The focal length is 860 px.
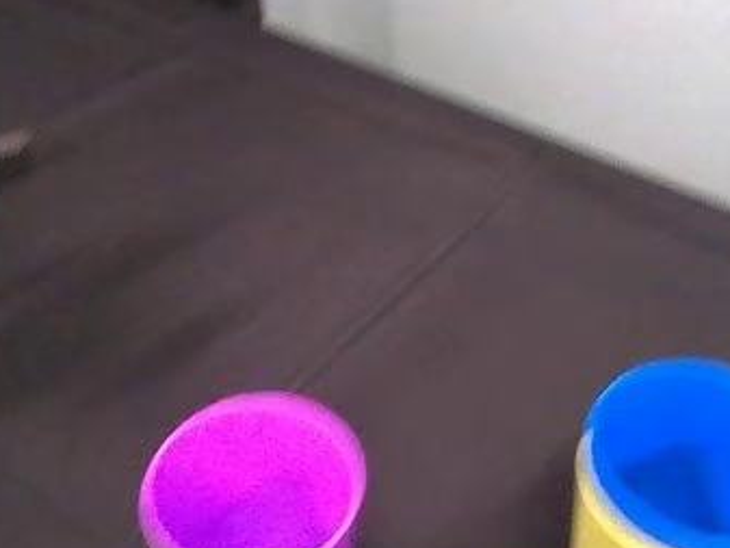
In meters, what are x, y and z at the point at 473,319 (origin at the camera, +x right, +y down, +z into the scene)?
(0.052, 0.022, 0.413)

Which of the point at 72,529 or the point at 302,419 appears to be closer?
the point at 302,419

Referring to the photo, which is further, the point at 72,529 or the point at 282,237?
the point at 282,237

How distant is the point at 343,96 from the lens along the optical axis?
564mm

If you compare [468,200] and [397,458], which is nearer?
[397,458]

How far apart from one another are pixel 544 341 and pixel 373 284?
0.293 feet

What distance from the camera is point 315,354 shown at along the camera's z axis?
397 millimetres

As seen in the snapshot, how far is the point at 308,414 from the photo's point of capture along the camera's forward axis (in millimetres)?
265

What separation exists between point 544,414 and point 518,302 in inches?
2.75

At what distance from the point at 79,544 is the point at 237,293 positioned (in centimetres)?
15.1

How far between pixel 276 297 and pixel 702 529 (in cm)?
22.6

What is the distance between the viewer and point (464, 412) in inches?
14.56

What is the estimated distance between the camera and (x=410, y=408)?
37.1cm

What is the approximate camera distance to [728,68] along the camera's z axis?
710mm

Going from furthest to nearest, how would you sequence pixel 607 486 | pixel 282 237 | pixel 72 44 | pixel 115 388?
pixel 72 44 → pixel 282 237 → pixel 115 388 → pixel 607 486

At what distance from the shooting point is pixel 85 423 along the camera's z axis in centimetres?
36.6

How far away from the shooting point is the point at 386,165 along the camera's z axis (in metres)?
0.51

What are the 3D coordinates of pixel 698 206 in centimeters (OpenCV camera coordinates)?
(18.0, -3.6, 46.9)

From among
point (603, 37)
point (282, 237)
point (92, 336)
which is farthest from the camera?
point (603, 37)

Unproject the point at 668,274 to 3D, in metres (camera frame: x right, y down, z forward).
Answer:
(0.152, 0.001, 0.433)

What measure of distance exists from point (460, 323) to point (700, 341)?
11.1 centimetres

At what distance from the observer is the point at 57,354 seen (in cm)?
39.8

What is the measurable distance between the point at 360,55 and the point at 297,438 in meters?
0.78
